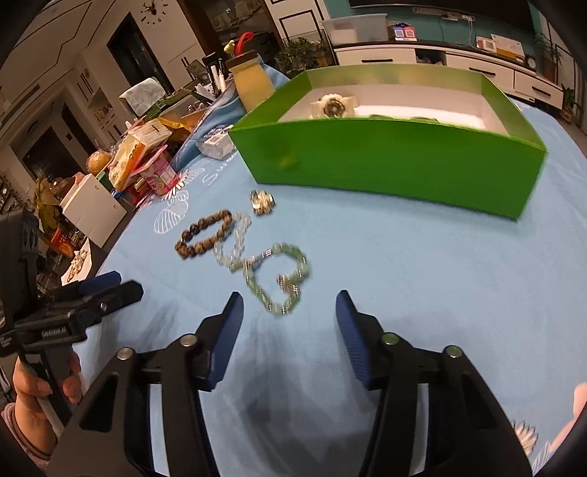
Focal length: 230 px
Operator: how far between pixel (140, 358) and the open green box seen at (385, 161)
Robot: 18.8cm
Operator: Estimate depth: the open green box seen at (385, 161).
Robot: 15.1cm
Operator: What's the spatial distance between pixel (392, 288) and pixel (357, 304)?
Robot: 2.5cm
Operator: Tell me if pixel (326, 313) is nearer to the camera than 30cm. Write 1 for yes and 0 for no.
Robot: 1
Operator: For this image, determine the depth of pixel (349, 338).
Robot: 9.4cm
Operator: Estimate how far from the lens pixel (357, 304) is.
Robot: 13.6cm
